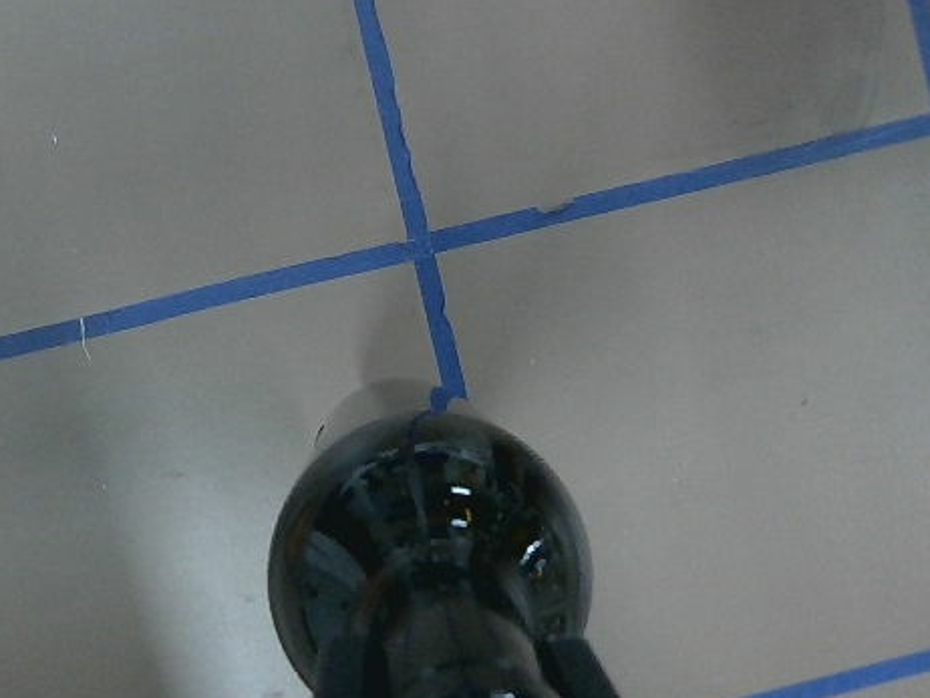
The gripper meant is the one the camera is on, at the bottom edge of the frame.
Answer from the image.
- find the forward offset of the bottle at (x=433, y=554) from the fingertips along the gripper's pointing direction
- approximately 2.1 centimeters
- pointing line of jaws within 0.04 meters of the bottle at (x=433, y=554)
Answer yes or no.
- yes
